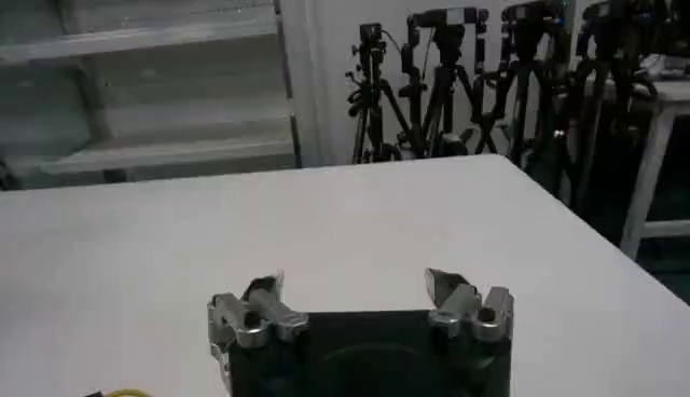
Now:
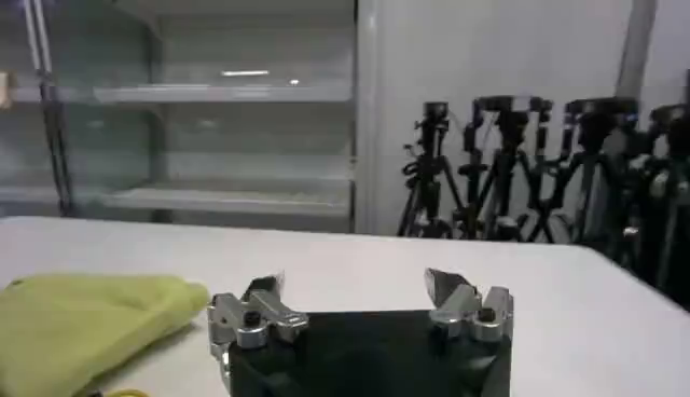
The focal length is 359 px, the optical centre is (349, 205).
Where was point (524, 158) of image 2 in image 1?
[462, 73]
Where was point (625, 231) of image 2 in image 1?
[555, 133]
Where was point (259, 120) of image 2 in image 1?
[194, 63]
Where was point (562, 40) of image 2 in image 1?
out of view
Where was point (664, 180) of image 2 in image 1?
[593, 79]
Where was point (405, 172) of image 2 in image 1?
[351, 100]
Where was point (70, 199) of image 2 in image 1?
[8, 172]
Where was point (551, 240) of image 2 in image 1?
[493, 150]
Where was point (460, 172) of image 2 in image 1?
[401, 94]
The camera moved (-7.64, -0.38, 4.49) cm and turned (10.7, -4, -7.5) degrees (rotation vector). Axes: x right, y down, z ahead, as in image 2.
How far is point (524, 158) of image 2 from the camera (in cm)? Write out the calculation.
Same point in image 1: (462, 73)
Lens distortion: small
Corrected for the turn = (462, 73) rotated by (-10.7, 4, 7.5) degrees = (496, 159)
Shift in x = 496 − 524 = -28 px
Pixels from centre = 496 − 349 = 147 px
Depth = (focal length × move right − pixels from centre × move ahead) ÷ shift = (359 × (-7.64) − 147 × 4.49) ÷ (-28) = (-2742.76 − 660.03) ÷ (-28) = -3402.79 ÷ (-28) = 121.5 cm
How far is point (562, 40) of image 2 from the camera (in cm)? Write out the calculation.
Same point in image 1: out of view, so can't triangulate
Estimated depth ≈ 147.4 cm
